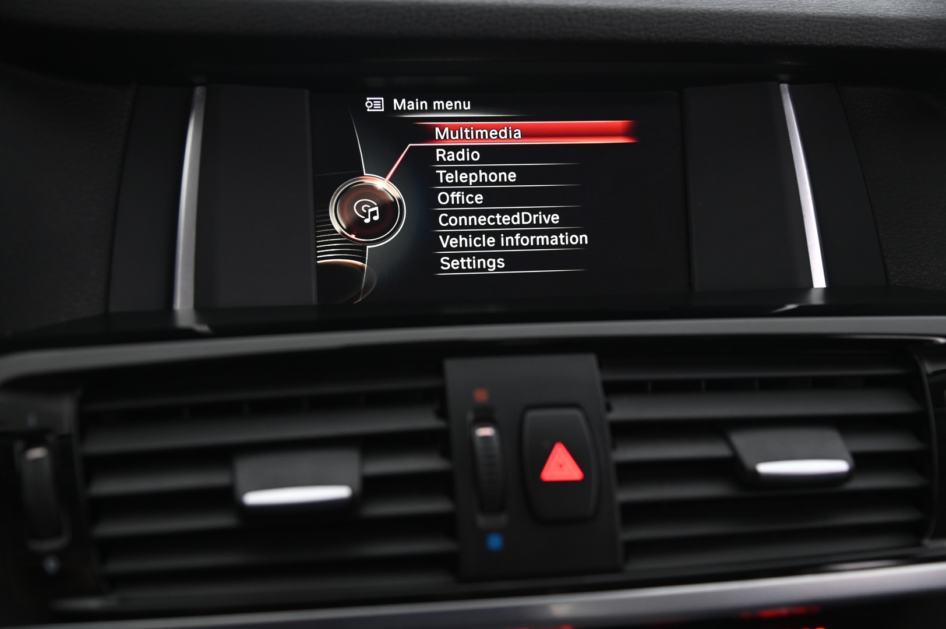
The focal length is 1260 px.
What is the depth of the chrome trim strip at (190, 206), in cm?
46.0
